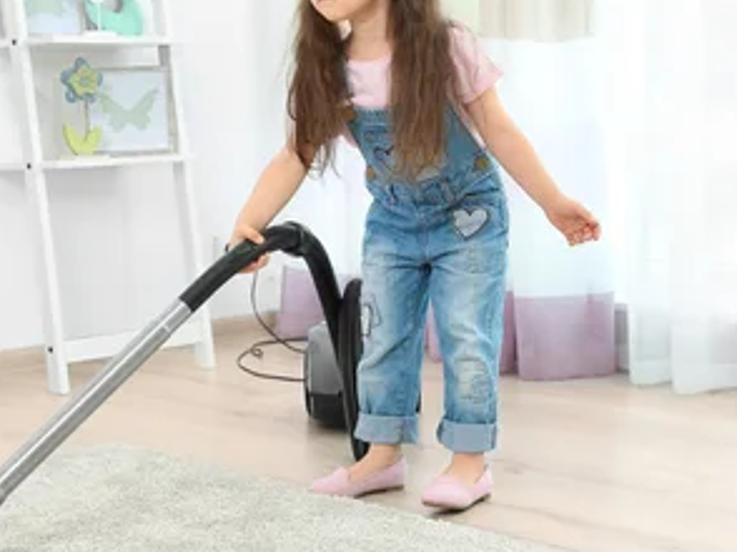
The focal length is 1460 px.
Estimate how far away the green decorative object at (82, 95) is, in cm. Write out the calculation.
Endpoints: (80, 56), (81, 156)
Actual span ~ 21.8 cm
Span in the image = sqrt((81 - 80)**2 + (156 - 56)**2) = 100 px
Depth = focal length * actual span / span in the image = 1460 * 21.8 / 100 = 318.3 cm
